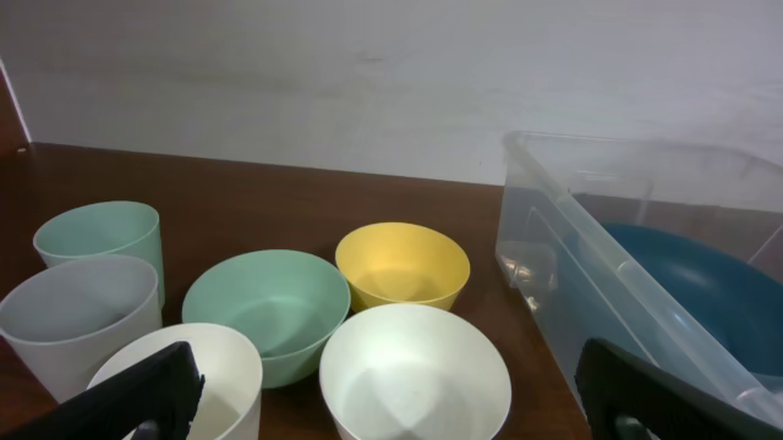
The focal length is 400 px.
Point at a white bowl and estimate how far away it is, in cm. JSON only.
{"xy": [417, 380], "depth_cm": 28.9}
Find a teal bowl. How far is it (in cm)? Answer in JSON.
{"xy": [273, 293], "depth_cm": 34.8}
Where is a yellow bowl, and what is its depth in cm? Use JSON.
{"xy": [404, 264], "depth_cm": 40.9}
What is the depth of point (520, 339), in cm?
34.7
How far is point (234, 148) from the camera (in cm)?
61.0
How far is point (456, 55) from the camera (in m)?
0.540
